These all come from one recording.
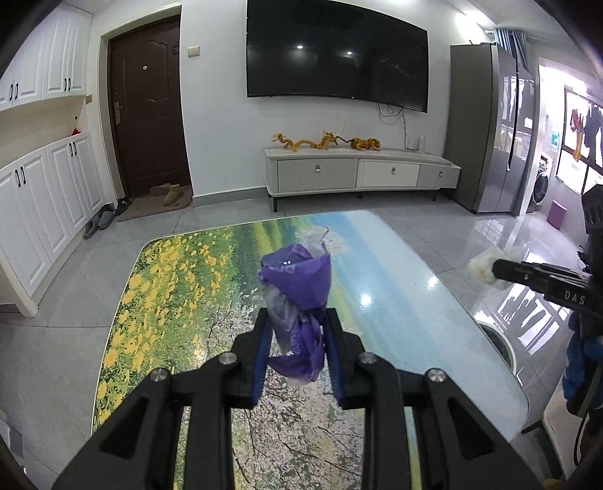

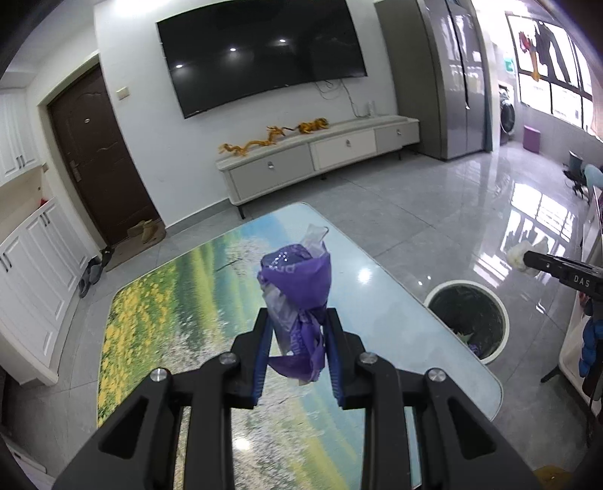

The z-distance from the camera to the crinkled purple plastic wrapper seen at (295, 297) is 10.0 cm.
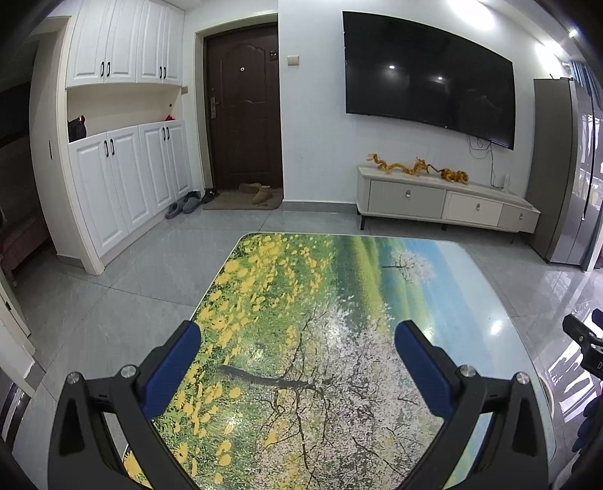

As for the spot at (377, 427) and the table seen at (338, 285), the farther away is the table seen at (338, 285).
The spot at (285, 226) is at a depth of 170.2 cm.
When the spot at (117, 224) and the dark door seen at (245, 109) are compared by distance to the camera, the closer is the spot at (117, 224).
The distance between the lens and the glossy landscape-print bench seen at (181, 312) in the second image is 38.2 cm.
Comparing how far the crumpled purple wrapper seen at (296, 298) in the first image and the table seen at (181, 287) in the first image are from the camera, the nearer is the crumpled purple wrapper.
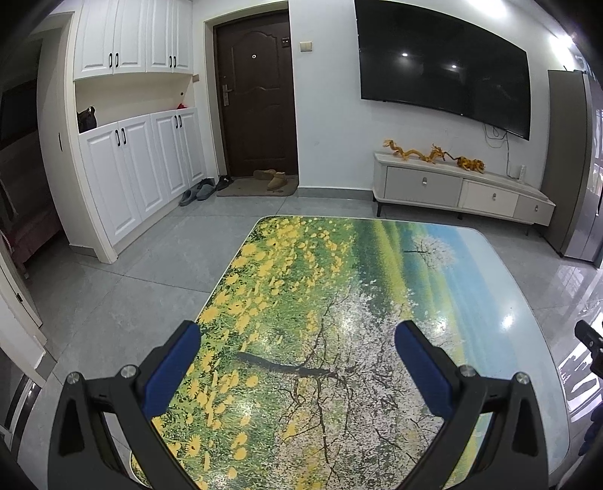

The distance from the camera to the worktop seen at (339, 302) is 33.3 cm.
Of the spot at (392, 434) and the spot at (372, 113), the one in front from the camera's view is the spot at (392, 434).
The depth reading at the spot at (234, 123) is 219.6 cm.
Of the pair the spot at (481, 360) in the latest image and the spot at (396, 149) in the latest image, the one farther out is the spot at (396, 149) in the latest image.
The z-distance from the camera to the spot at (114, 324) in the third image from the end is 39.3 cm.
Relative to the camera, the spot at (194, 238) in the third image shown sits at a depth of 159.3 cm.
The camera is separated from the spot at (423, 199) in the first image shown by 193.5 cm.
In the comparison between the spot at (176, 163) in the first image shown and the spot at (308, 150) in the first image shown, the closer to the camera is the spot at (308, 150) in the first image shown.
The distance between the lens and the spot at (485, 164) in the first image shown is 146.7 cm.
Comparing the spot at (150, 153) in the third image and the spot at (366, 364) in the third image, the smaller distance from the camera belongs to the spot at (366, 364) in the third image.
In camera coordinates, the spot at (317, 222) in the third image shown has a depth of 176.5 cm.
